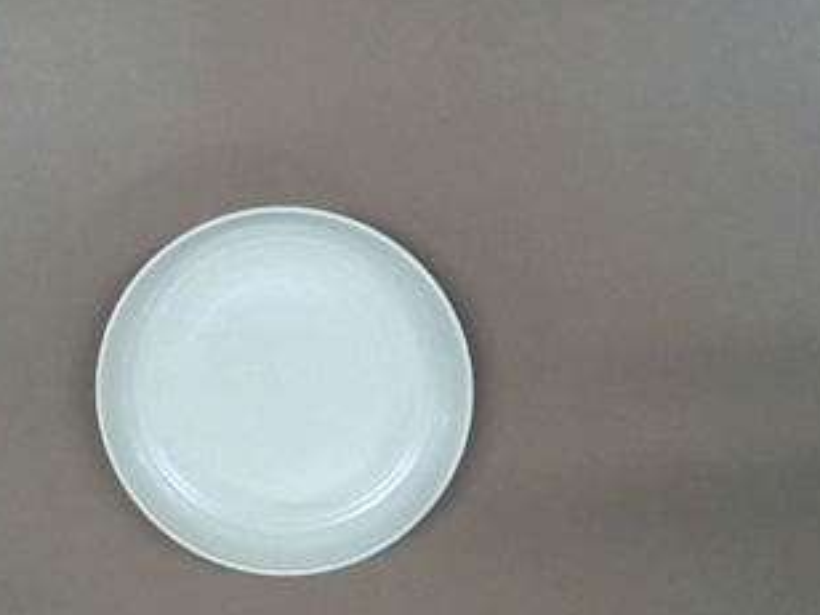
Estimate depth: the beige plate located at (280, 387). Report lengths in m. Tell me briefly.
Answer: About 0.564 m.
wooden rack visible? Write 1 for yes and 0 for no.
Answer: 0
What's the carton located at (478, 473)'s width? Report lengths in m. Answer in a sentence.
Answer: This image doesn't seem to have a carton in it.
